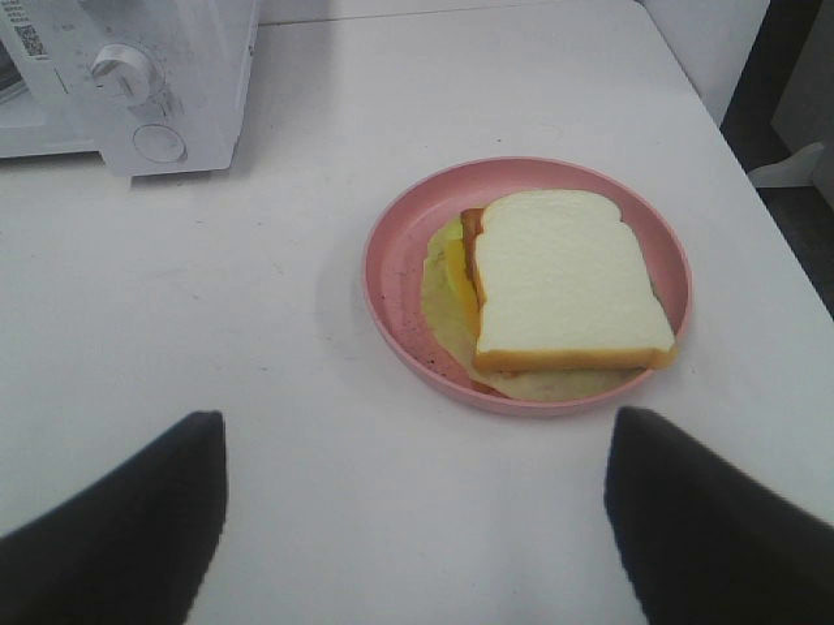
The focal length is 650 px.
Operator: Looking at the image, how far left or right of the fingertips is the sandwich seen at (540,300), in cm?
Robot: 7.6 cm to the right, approximately.
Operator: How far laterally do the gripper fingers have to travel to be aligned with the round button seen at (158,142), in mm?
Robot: Estimate: 184 mm to the left.
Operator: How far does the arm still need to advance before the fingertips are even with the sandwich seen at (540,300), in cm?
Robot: The sandwich seen at (540,300): 24.7 cm.
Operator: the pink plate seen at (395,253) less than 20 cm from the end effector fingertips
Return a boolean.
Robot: false
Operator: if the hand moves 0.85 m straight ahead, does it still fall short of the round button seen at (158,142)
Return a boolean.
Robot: false
